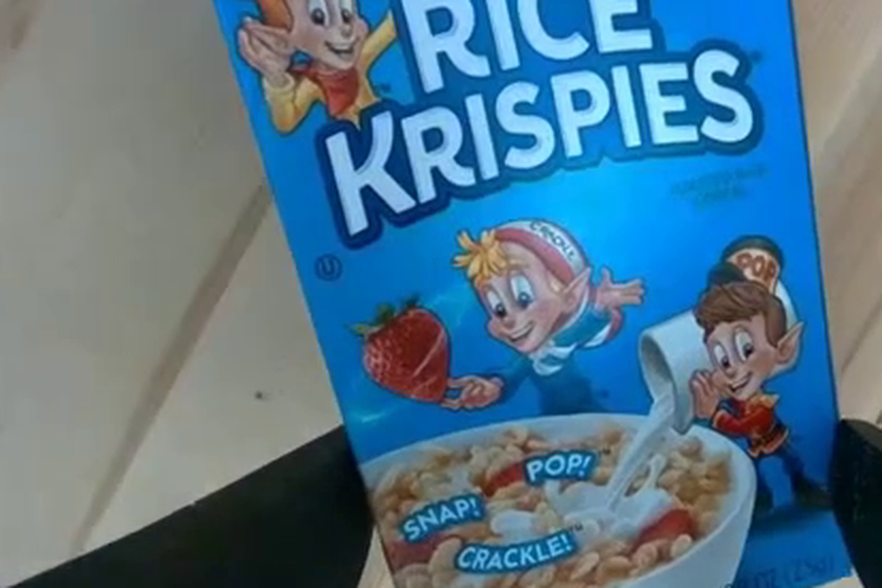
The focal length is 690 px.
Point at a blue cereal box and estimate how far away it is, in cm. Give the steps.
Location: (523, 103)
Opposite edges: (318, 335), (809, 183)
Apparent size = √((809 - 318)² + (335 - 183)²) = 514 px
Actual size ≈ 6.5 cm
Depth = focal length × actual size / apparent size = 690 × 6.5 / 514 = 8.7 cm
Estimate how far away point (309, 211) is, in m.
0.080
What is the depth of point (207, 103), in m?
0.112
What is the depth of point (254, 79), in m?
0.077
